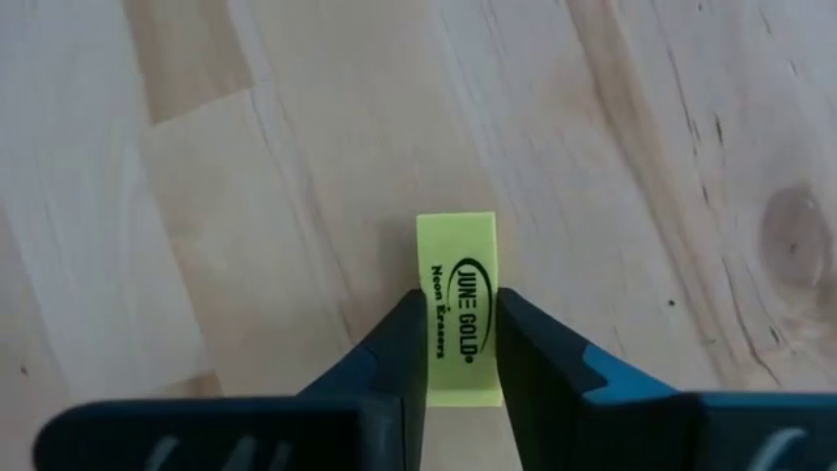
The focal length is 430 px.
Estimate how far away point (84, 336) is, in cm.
10.2
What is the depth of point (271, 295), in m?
0.10
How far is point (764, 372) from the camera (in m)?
0.10
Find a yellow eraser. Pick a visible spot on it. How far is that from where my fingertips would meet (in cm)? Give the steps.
Where the fingertips would meet: pixel (467, 308), depth ≈ 10.9 cm
Yellow eraser: pixel (458, 236), depth ≈ 8.9 cm
Ahead = object depth - fingertip depth = 8.9 - 10.9 = -2.0 cm
Right of the fingertips ≈ -0.4 cm
Down from the fingertips ≈ -1.9 cm
Total distance = √(ahead² + right² + down²) = √((-2.0)² + (-0.4)² + (-1.9)²) = 2.8 cm
